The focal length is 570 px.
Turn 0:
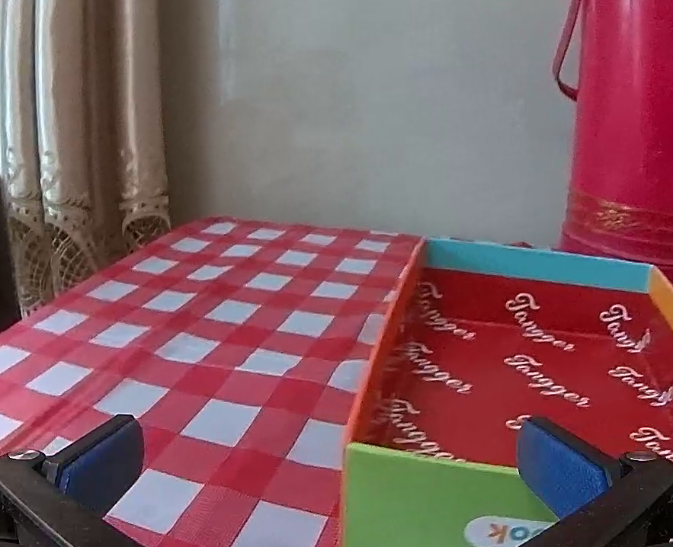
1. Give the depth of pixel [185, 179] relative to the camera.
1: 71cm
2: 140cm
1
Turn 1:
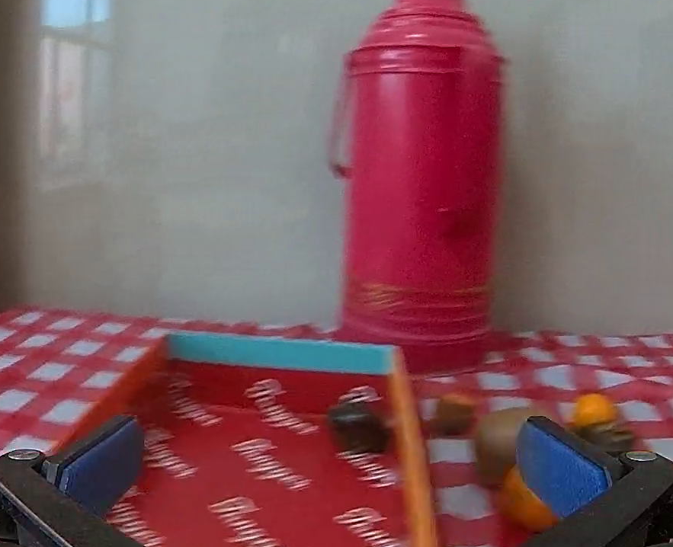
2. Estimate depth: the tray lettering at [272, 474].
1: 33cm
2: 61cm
1
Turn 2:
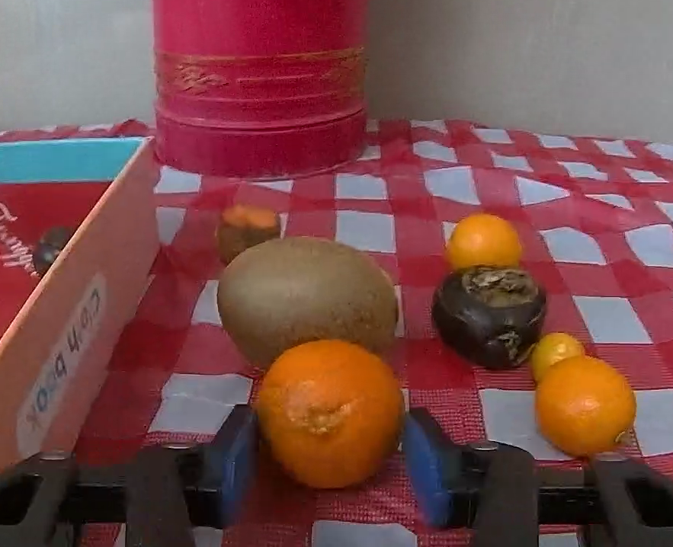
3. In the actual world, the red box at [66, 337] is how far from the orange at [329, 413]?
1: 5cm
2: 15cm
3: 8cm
3
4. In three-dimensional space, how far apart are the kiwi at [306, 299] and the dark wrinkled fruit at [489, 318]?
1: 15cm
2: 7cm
2
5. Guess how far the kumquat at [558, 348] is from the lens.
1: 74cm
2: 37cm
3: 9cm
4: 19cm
4
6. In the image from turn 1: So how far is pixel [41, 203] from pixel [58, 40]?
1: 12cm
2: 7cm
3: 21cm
3
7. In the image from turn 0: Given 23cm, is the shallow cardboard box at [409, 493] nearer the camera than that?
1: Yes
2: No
1
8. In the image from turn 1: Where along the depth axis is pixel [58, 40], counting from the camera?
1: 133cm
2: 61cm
2
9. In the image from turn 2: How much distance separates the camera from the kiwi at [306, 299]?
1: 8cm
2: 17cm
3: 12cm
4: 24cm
2
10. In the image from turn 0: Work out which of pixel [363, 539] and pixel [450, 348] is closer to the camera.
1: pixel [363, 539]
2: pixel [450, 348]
1
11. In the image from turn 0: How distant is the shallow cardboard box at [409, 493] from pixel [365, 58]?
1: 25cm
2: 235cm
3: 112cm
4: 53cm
4
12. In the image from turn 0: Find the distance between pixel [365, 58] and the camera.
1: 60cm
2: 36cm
1
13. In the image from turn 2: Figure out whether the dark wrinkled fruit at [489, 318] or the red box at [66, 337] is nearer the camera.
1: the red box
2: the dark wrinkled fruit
1
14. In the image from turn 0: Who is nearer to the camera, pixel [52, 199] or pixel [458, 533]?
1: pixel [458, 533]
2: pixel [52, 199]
1
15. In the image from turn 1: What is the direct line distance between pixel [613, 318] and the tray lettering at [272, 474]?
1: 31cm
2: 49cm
2
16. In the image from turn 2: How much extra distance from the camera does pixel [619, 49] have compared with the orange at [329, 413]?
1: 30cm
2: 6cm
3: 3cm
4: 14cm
1
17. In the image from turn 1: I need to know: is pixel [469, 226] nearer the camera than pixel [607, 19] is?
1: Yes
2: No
1
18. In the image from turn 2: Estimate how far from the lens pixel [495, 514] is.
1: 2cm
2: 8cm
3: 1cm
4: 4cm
2
